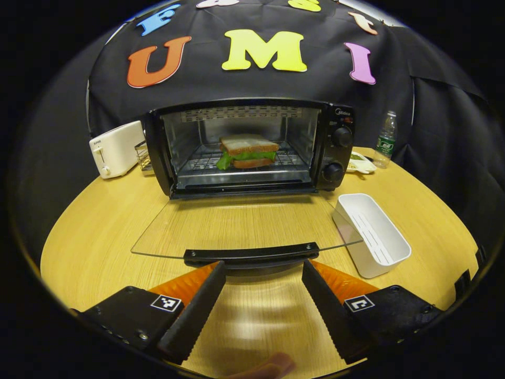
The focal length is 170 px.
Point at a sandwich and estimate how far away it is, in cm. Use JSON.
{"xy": [249, 150], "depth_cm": 29.7}
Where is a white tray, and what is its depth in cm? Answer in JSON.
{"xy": [361, 219], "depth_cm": 24.1}
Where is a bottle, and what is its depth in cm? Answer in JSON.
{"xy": [386, 136], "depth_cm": 36.9}
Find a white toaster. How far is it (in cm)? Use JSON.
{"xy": [129, 133], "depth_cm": 36.5}
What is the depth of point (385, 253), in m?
0.178
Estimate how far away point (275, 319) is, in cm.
12.9
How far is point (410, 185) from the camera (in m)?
0.349
